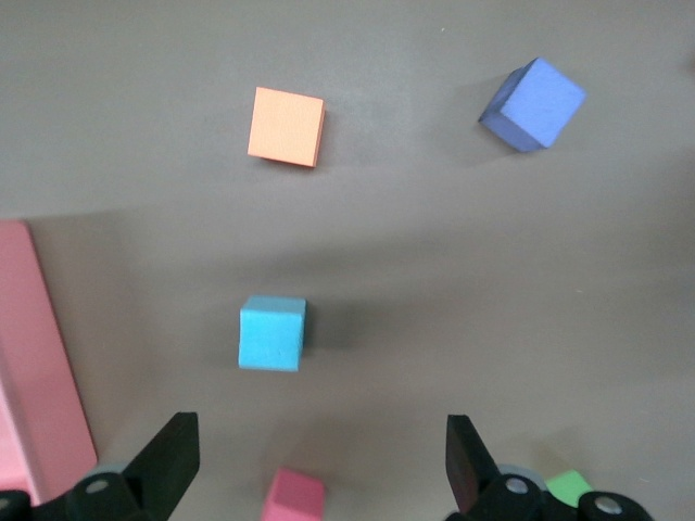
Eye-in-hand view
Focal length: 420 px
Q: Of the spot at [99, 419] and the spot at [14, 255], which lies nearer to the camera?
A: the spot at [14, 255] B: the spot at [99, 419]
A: A
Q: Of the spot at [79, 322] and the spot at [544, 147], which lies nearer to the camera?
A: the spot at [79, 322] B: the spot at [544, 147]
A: B
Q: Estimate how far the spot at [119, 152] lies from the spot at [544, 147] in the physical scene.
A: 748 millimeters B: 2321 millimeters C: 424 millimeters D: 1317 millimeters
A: C
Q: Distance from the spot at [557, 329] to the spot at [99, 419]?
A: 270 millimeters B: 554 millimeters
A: B
